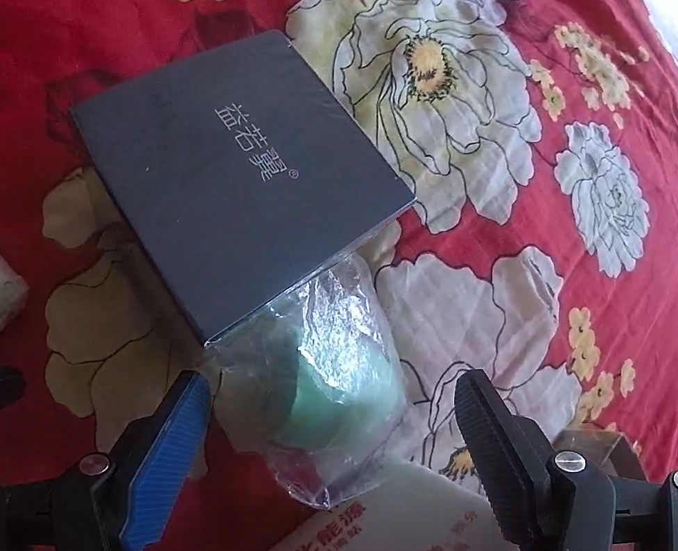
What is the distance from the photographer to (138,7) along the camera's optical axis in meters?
0.156

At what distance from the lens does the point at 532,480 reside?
0.071m

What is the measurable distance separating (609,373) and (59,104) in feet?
1.055

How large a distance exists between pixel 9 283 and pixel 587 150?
0.324m

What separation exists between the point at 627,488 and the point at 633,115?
339 mm

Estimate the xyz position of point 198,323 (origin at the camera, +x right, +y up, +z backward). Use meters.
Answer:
(-0.031, -0.011, -0.090)

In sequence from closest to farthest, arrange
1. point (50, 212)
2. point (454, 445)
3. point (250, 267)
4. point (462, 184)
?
point (250, 267)
point (50, 212)
point (454, 445)
point (462, 184)

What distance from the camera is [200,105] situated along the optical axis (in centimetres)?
10.5

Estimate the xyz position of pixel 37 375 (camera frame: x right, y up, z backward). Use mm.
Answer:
(-113, -39, -129)

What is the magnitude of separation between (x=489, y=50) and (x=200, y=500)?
0.920ft

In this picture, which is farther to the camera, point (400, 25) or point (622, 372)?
point (622, 372)

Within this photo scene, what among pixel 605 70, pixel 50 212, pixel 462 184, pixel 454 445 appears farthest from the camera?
pixel 605 70

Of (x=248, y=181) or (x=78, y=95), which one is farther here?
(x=78, y=95)

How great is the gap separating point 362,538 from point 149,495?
0.074 metres

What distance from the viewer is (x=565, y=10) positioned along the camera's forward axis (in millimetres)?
277

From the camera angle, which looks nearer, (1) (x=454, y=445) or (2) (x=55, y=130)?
(2) (x=55, y=130)

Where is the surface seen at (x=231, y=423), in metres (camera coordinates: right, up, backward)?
(-0.039, -0.054, -0.147)

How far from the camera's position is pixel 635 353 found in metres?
0.232

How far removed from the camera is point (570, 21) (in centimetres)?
27.4

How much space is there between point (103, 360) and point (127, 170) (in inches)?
3.25

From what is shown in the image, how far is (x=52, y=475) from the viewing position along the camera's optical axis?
0.123 m

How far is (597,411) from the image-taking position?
21.3 cm

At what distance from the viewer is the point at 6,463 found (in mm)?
115
